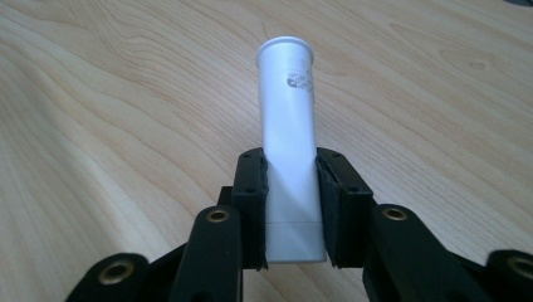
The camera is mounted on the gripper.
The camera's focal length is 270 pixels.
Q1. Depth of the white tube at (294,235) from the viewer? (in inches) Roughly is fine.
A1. 3 in.

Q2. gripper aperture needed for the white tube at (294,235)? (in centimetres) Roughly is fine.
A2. 2 cm.

